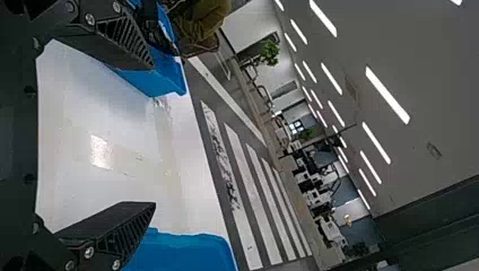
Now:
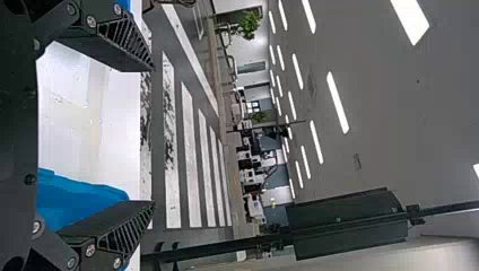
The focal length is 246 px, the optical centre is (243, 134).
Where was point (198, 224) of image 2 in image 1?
[278, 260]
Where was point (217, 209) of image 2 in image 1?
[292, 239]
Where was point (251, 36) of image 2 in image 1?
[275, 61]
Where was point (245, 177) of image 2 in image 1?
[311, 200]
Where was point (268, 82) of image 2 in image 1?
[304, 99]
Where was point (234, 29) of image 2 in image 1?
[257, 61]
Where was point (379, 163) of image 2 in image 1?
[462, 144]
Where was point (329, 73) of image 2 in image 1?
[367, 69]
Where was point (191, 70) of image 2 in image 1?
[230, 110]
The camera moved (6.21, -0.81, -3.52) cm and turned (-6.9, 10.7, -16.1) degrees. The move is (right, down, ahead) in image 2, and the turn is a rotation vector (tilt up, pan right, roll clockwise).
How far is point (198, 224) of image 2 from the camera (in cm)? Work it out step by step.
Match in image 1: (278, 260)
Lens distortion: small
With the camera's turn undone = (278, 260) rotated by (6.9, -10.7, 16.1) degrees = (201, 223)
Shift in x = 201 - 198 = 3 px, too small to triangulate
Depth by eye ≈ 355.0 cm
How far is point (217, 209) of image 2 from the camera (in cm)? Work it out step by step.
Match in image 1: (292, 239)
Lens distortion: small
With the camera's turn undone = (292, 239) rotated by (6.9, -10.7, 16.1) degrees = (220, 208)
Shift in x = 220 - 217 = 3 px, too small to triangulate
Depth by eye ≈ 495.5 cm
